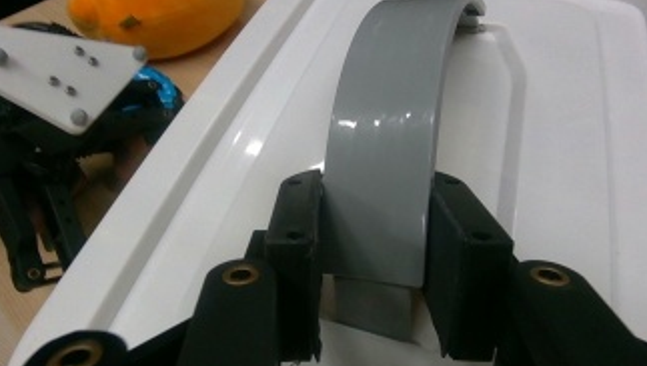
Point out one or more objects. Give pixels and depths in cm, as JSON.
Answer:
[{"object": "grey handle", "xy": [393, 99], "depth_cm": 9.3}, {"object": "white lid", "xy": [603, 149], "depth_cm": 12.7}]

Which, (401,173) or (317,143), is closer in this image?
(401,173)

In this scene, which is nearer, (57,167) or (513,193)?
(513,193)

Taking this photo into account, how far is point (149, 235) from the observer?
116mm

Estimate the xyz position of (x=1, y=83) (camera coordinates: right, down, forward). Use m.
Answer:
(-0.123, -0.038, 0.166)

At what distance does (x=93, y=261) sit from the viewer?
113 millimetres

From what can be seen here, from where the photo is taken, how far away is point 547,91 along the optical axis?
5.98 inches

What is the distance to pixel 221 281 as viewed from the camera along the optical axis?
0.07 meters

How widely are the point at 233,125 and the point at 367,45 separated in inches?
2.90

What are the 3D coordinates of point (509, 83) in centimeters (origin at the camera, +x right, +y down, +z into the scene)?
(6.8, -3.7, 15.9)

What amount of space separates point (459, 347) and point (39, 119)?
8.40 inches

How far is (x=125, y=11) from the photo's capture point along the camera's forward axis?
1.125 ft

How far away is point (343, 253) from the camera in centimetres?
9.5

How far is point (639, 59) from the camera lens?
0.16 metres

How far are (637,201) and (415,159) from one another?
0.07 metres

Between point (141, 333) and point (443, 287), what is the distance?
2.71 inches

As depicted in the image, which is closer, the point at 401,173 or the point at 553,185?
the point at 401,173

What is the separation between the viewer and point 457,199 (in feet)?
0.28
